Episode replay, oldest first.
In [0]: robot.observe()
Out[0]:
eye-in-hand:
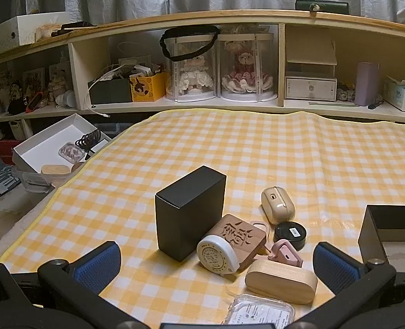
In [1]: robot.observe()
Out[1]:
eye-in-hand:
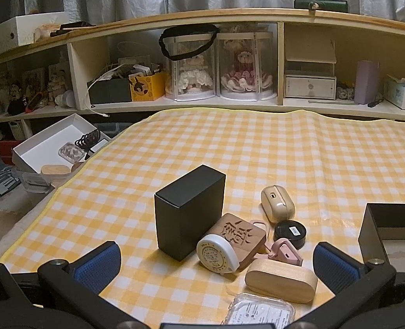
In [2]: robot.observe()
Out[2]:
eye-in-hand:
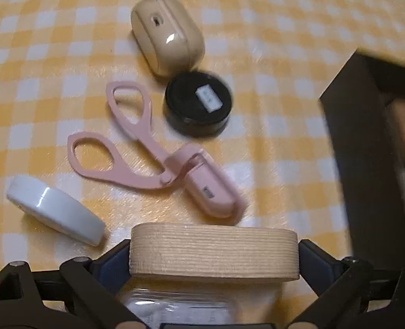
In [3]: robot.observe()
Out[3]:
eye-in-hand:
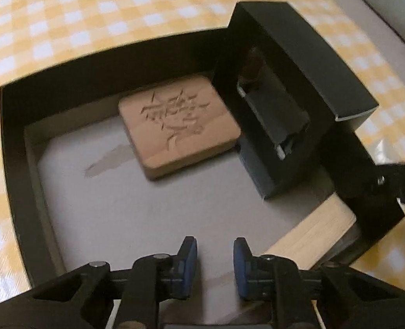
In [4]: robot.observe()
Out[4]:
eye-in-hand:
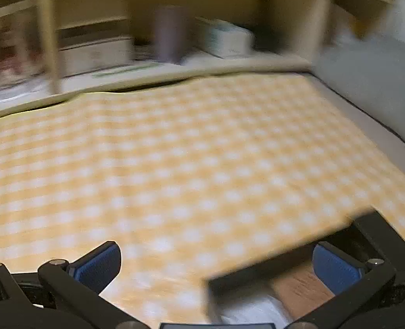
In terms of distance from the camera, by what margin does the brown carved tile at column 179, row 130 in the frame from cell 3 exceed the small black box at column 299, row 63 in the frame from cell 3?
2.5 inches
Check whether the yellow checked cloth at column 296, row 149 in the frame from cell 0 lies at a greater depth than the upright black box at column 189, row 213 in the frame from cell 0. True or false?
true
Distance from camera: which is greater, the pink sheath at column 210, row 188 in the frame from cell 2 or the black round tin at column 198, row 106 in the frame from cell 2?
the black round tin
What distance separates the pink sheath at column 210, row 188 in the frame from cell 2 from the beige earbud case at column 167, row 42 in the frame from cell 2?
4.3 inches
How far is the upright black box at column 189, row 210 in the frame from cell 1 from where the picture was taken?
14.2 inches
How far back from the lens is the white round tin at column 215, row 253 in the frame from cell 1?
13.9 inches
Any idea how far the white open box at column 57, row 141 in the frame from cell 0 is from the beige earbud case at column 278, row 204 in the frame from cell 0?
29.7 inches
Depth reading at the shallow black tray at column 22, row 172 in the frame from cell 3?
5.8 inches
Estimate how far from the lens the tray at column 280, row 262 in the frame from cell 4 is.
11.2 inches
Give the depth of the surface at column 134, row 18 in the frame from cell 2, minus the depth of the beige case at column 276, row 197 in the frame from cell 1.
-9.7 inches
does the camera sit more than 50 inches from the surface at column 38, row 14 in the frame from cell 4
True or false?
false
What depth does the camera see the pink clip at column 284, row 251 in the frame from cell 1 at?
13.9 inches
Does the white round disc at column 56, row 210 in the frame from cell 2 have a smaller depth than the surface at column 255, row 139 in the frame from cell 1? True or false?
true
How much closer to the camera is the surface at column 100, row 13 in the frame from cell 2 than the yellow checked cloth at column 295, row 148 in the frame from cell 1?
16.5 inches
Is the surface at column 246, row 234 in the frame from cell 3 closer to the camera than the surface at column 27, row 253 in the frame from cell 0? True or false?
true
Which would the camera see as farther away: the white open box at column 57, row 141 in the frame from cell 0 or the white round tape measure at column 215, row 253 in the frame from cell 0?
the white open box
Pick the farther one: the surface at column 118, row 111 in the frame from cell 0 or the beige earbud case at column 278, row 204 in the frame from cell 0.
the surface at column 118, row 111 in the frame from cell 0
